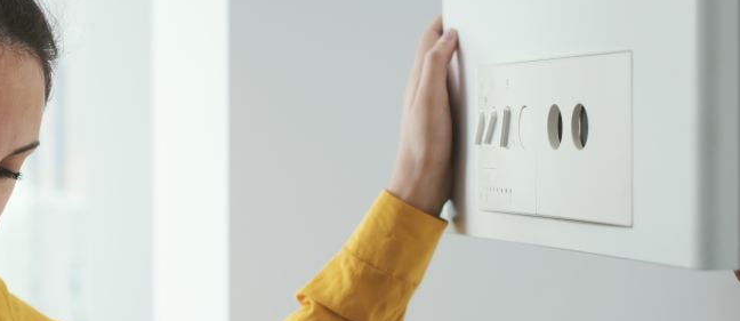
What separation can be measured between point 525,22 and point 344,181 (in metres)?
0.60

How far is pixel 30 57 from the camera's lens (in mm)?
948

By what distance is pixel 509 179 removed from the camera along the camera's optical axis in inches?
32.8

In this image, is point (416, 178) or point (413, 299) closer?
point (416, 178)

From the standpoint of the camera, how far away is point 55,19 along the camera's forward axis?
1094 mm

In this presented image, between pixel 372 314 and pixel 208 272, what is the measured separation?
43 centimetres

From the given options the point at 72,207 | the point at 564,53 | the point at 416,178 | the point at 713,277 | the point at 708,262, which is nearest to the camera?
the point at 708,262

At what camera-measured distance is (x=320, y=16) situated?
1365 mm

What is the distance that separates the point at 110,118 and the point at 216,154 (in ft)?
3.48

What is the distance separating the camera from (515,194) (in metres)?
0.82

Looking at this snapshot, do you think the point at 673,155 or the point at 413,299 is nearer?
the point at 673,155

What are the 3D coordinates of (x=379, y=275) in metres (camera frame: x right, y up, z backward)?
(0.01, -0.10, -1.05)

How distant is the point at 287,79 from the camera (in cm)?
136

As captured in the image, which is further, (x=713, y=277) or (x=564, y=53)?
(x=713, y=277)

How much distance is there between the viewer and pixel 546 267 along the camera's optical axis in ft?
4.64

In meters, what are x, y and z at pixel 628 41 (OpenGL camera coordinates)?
(0.14, 0.06, -0.69)

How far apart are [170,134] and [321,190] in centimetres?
35

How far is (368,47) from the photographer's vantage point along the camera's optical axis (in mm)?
1387

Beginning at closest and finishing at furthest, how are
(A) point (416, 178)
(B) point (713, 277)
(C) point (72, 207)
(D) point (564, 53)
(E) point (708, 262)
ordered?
(E) point (708, 262) → (D) point (564, 53) → (A) point (416, 178) → (B) point (713, 277) → (C) point (72, 207)

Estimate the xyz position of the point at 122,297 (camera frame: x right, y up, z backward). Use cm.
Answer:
(-44, -25, -223)

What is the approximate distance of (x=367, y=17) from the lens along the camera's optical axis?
1.39 metres

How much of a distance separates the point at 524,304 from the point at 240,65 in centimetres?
41

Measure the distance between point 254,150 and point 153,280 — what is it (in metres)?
0.56
